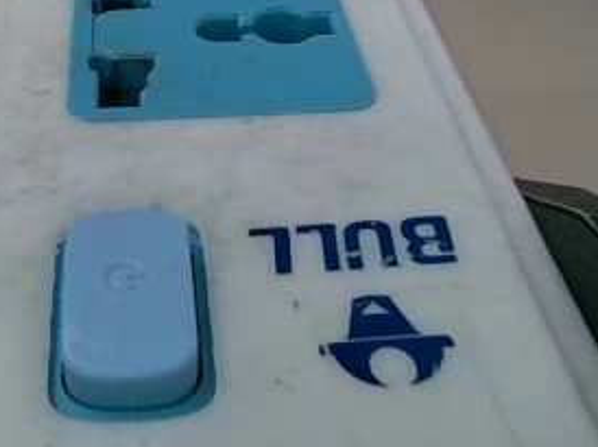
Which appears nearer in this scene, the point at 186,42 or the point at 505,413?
the point at 505,413

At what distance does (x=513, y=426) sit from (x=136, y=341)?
0.028m

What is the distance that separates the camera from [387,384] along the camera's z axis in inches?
2.71

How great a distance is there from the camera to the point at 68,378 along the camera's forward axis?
0.064 metres

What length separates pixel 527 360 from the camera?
0.071m

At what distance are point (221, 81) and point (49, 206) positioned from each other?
0.025m

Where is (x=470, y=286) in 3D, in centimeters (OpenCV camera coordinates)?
(1.4, 0.5, 7.5)

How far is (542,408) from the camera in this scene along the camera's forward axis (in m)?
0.069

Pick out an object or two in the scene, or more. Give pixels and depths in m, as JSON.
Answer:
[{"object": "pale blue switch", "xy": [129, 308], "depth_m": 0.067}]

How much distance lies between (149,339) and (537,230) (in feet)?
0.119

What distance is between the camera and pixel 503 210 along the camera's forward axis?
0.266 feet

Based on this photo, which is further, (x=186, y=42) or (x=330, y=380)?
(x=186, y=42)

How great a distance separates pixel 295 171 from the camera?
0.082m

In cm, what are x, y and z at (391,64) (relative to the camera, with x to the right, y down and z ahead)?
(1.0, -1.7, 9.5)

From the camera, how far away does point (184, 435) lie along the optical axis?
0.065 m

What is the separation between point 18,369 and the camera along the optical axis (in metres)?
0.065

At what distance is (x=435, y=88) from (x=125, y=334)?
45 millimetres
